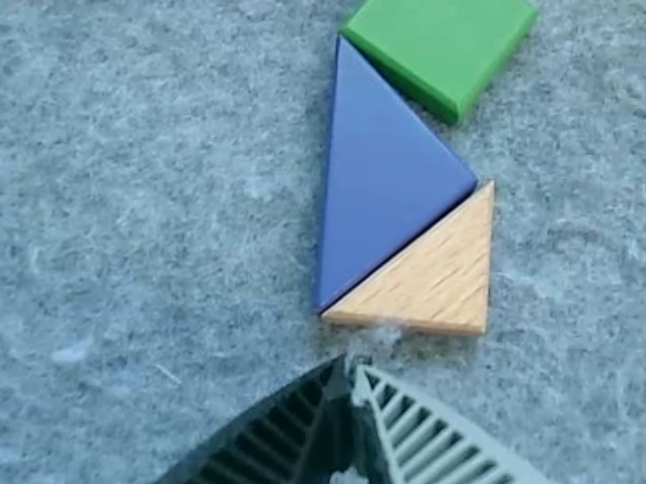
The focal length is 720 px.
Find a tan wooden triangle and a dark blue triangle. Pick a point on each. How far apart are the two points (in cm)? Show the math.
Tan wooden triangle: pixel (436, 281), depth ≈ 15.4 cm
Dark blue triangle: pixel (377, 183), depth ≈ 15.9 cm
Gap across the image ≈ 2.5 cm
Depth gap = 15.9 - 15.4 = 0.5 cm
Distance = √(gap across the image² + depth gap²) = √(2.5² + 0.5²) = 2.5 cm
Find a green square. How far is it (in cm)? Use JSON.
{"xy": [439, 23], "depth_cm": 16.9}
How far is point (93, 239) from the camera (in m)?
0.15
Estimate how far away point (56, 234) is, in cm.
15.3
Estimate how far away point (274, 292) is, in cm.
15.6
